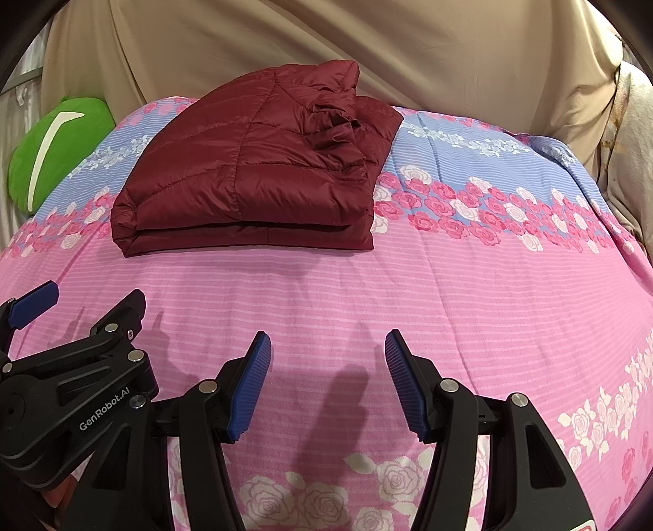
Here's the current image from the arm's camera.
Figure out whether pixel x=510, y=246 or pixel x=514, y=192 is nearer the camera. Tell me briefly.

Pixel x=510, y=246 is closer to the camera.

How far from the camera would you say pixel x=179, y=152 is? Tell me briefly.

I'd estimate 0.170 m.

Pixel x=471, y=94 and pixel x=331, y=224: which of them is farther from the lens? Tell me briefly.

The more distant is pixel x=471, y=94.

What is the depth value of pixel x=465, y=320? Tell me briefly.

That's 0.146 m.

Range to pixel x=235, y=281? Tell me briefly.

I'd say 0.157 m.

